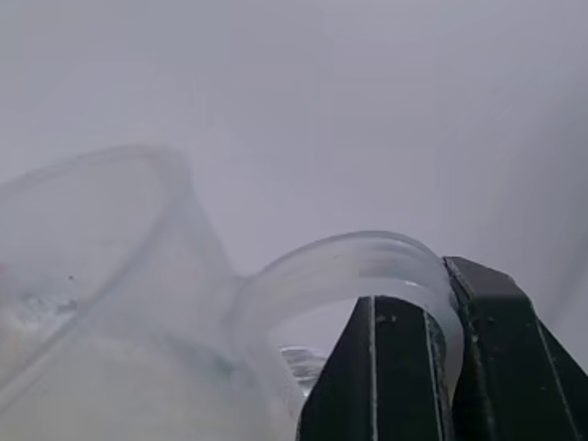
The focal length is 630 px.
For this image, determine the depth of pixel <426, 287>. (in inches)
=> Somewhere near 3.0 in.
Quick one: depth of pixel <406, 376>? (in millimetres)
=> About 65 mm from the camera.
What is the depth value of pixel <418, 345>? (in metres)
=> Maybe 0.069 m.
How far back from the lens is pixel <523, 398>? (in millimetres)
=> Depth: 65 mm.
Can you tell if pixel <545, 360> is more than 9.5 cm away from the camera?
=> no
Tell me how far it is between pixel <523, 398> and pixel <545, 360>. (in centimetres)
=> It comes to 0.8 cm.
